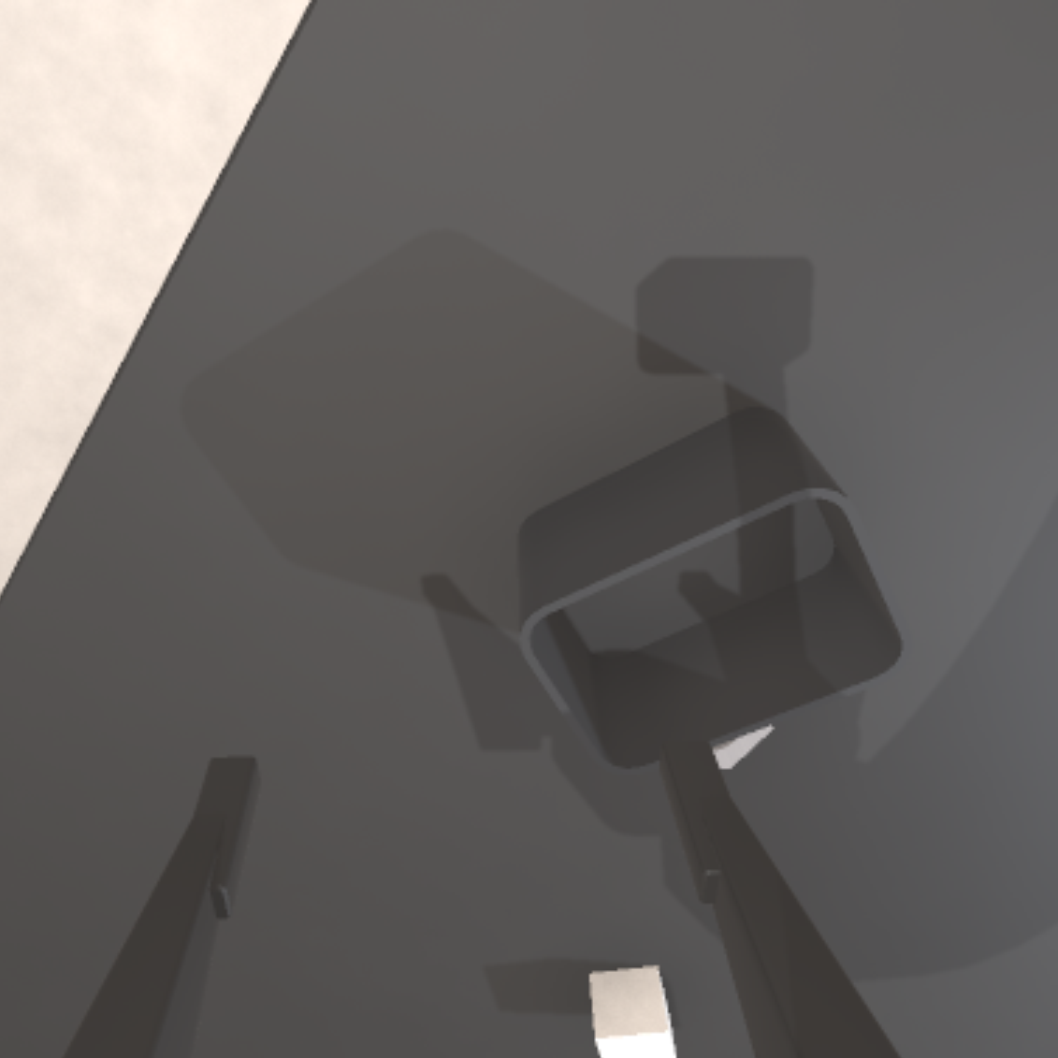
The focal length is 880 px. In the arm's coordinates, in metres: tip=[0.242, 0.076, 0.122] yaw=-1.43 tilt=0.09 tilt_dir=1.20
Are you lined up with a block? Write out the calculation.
Block: at (632, 1022)
Going straight down, the gripper lands at: (479, 461)
Offset right in the image: about 0.060 m
Offset up in the image: about -0.245 m
Image right, in the arm's axes = (cos(yaw), sin(yaw)) = (cos(-1.43), sin(-1.43)) = (0.140, -0.990)
Image up, in the arm's axes = (-sin(yaw), cos(yaw)) = (0.990, 0.140)
Move = offset right * image right + offset up * image up = 0.060 * (0.140, -0.990) + (-0.245) * (0.990, 0.140) = (-0.234, -0.094) m
New position = tip + move = (0.242, 0.076) + (-0.234, -0.094) = (0.008, -0.018) m
Length of the move = sqrt((-0.234)^2 + (-0.094)^2) = 0.252 m
Lined up (within 0.02 m)? 0.252 >= 0.02, so no
